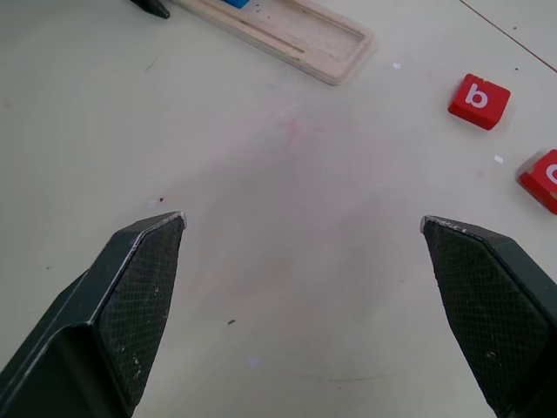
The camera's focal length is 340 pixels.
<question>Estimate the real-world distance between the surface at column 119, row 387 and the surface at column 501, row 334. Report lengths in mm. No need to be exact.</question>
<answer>about 73 millimeters</answer>
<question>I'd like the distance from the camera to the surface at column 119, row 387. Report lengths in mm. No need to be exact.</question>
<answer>about 62 millimeters</answer>
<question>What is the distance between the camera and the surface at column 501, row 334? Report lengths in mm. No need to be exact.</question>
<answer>about 66 millimeters</answer>
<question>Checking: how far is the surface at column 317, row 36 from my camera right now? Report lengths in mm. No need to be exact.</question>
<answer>about 247 millimeters</answer>
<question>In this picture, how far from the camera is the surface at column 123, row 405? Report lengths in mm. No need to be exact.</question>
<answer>about 63 millimeters</answer>
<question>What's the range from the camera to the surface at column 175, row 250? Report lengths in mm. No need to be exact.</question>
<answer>about 95 millimeters</answer>
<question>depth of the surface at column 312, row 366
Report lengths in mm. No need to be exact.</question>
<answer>about 147 millimeters</answer>
